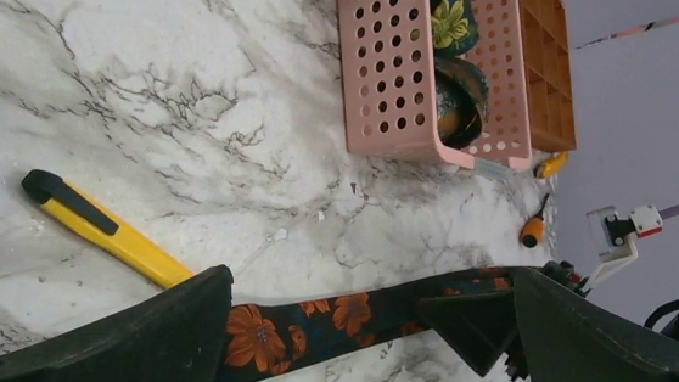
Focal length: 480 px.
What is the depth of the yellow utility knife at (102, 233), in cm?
19.8
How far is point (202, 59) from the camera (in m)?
0.268
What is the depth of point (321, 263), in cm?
34.0
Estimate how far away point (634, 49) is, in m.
0.922
